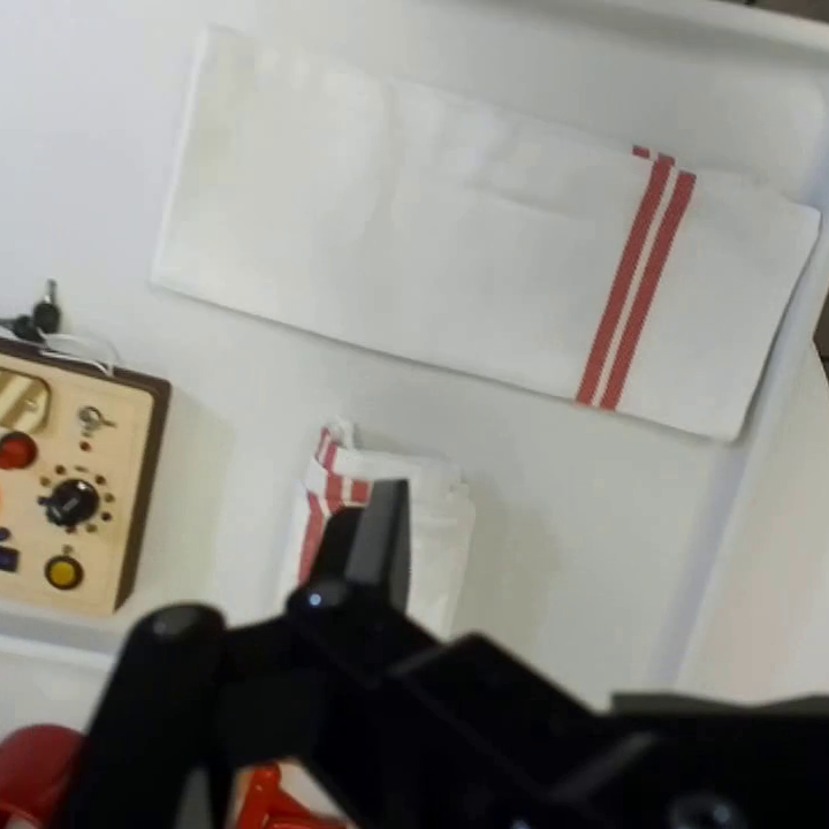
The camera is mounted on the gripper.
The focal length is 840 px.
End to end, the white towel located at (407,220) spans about 0.348 metres.
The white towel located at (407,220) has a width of 0.145 metres.
